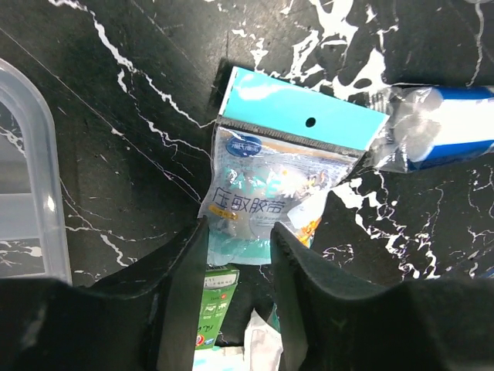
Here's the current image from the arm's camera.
<question>Seen from the camera, in which direction would pushing the blue-white tube sideways first bring it nearer to the teal sachet packet at <270, 166>: right or left?</question>
<answer>Left.</answer>
<question>Which side edge of the image is the teal sachet packet at <270, 166> not nearer to than the blue-white tube, right or left?</question>
<answer>Right.</answer>
